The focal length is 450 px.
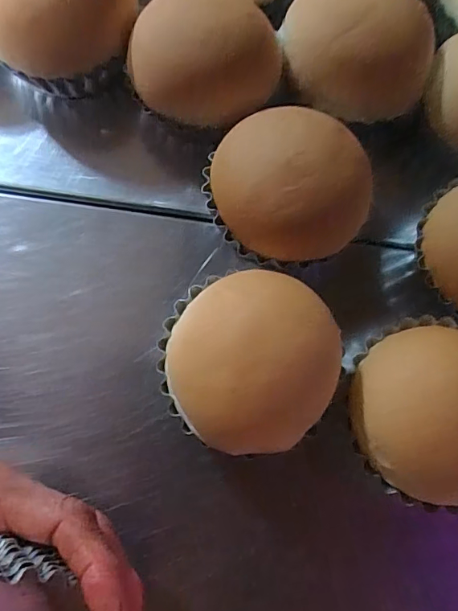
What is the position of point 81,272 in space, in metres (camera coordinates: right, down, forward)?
(-0.093, -0.021, 0.283)

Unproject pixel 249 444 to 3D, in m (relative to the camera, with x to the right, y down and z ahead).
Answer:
(0.010, 0.069, 0.221)

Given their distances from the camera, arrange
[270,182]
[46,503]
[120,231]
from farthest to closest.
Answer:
[120,231] > [270,182] > [46,503]

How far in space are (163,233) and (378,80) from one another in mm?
166

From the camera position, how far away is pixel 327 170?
0.232m

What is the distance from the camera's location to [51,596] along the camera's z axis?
0.637 ft

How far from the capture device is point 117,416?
0.262 meters

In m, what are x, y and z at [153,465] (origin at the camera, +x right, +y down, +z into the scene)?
(-0.043, 0.092, 0.257)

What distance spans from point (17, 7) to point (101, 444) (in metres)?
0.264

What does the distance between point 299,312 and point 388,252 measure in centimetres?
12.0

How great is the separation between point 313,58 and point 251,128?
0.220 feet

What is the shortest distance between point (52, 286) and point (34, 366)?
5.0cm

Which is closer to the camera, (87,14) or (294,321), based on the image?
(294,321)

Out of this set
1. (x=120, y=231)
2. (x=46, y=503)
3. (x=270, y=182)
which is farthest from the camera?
(x=120, y=231)

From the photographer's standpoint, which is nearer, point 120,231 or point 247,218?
point 247,218

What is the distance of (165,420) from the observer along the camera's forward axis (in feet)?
0.867

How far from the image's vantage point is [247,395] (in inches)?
8.17

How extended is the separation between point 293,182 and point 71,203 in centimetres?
15.0

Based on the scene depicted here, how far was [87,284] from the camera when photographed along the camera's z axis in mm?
281

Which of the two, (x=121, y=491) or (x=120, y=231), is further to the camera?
(x=120, y=231)

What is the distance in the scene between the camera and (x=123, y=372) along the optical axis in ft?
0.886

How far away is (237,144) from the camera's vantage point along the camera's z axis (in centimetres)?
25.0

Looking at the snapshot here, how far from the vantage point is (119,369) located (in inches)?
10.65
